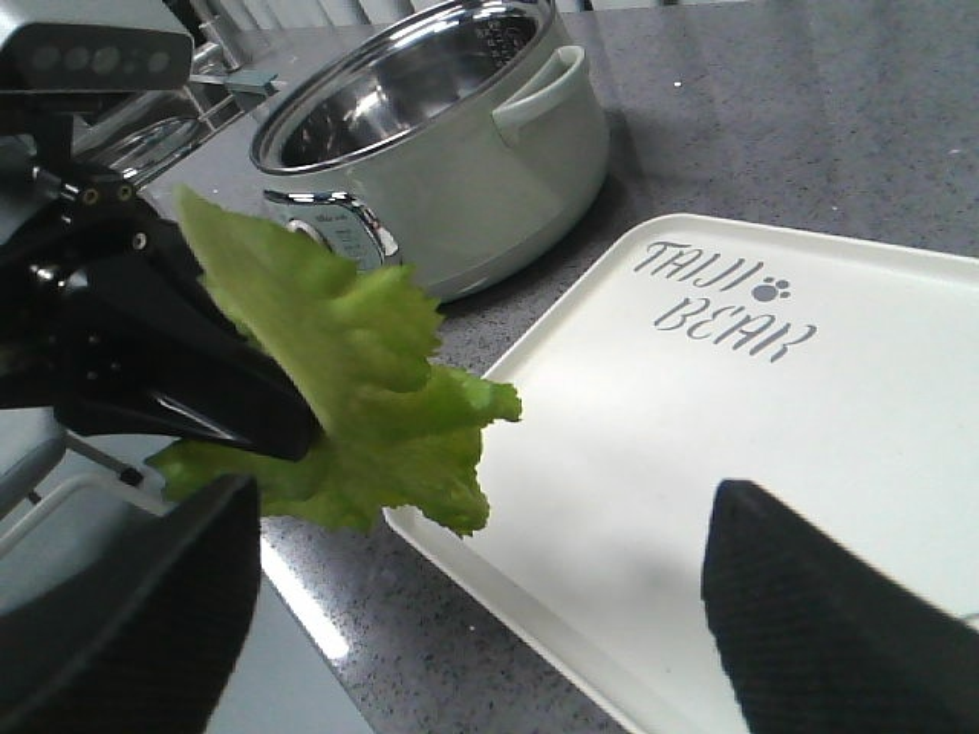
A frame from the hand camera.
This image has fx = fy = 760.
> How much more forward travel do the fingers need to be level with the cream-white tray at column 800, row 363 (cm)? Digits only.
24.0
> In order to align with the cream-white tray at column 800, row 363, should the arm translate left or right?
right
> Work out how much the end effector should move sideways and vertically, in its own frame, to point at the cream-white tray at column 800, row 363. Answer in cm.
15.4 to the right, then 7.0 down
